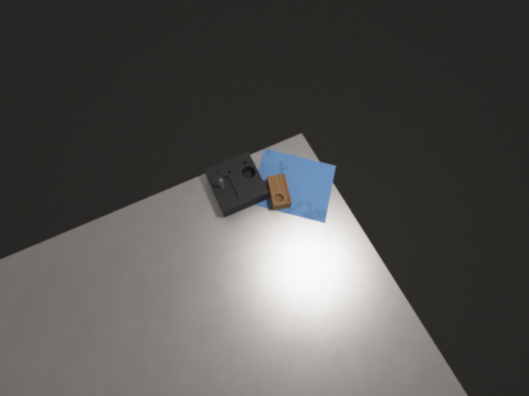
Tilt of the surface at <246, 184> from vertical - 90°
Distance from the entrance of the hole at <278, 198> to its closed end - 14 mm
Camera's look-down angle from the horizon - 69°
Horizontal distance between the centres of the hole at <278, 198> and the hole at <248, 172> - 126 mm
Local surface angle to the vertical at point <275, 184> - 90°
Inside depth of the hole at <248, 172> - 33 mm
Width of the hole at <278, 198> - 29 mm
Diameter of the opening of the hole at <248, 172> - 44 mm
